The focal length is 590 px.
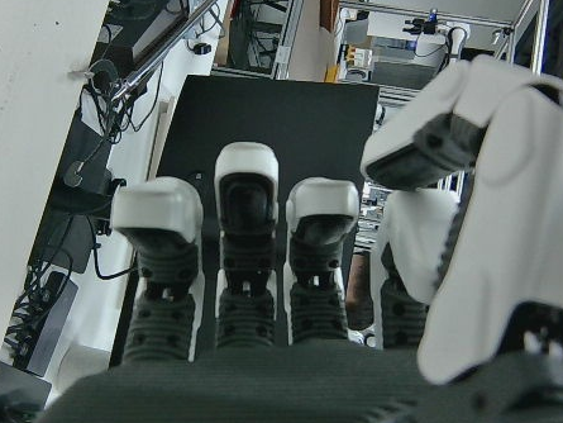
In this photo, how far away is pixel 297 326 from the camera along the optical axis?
7.91 inches

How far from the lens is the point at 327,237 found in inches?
7.67

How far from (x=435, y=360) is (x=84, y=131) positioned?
74.1 cm

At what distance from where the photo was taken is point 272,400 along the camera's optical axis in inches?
3.68

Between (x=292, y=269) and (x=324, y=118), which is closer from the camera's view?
(x=292, y=269)

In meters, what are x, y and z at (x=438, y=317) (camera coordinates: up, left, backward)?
(-0.018, -0.026, -0.100)

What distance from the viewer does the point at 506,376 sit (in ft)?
0.274

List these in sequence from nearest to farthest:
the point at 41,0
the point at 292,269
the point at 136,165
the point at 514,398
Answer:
the point at 514,398 < the point at 292,269 < the point at 41,0 < the point at 136,165

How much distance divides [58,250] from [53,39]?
0.318 m

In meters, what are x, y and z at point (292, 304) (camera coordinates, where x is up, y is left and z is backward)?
(-0.032, -0.004, -0.206)

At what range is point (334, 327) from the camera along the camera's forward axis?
0.202 meters

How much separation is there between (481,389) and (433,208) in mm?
79

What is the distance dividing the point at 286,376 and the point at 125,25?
808 millimetres

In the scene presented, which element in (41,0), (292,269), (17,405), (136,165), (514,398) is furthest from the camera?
(136,165)

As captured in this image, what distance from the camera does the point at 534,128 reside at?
0.098 meters

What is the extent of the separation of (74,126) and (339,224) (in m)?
0.626

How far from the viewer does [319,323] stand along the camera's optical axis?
0.201 meters

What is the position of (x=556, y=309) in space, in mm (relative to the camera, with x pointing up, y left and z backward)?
(-15, -41, -90)

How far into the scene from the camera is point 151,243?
172 mm

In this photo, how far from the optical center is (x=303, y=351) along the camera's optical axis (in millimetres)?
114

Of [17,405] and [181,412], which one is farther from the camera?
[17,405]

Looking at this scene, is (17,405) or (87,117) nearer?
(17,405)

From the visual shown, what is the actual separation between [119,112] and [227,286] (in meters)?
0.811
